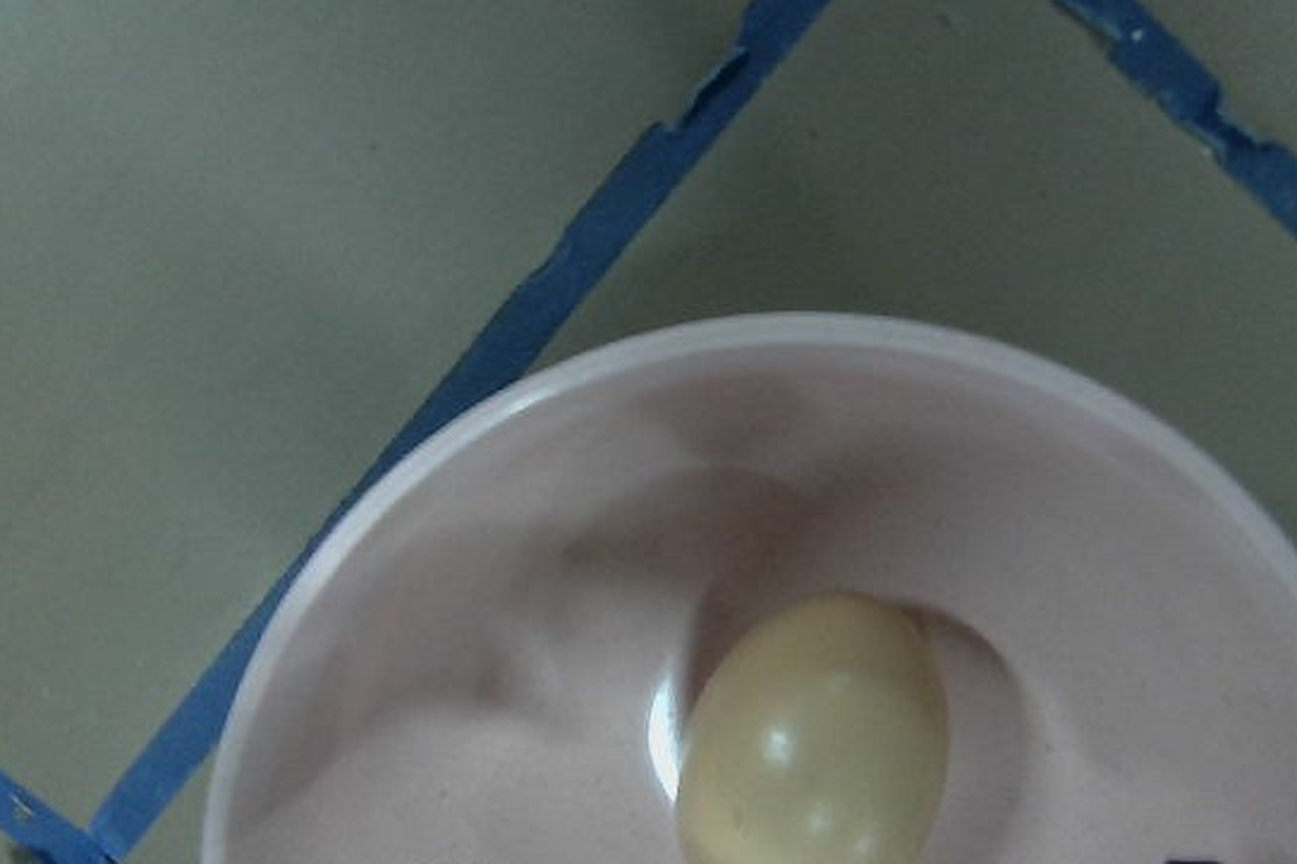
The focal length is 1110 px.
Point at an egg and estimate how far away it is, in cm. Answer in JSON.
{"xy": [812, 771], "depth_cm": 16.0}
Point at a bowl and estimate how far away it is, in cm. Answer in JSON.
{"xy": [477, 668], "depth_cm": 17.5}
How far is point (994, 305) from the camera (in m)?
0.194
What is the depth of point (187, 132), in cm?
18.9
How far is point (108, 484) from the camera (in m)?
0.198
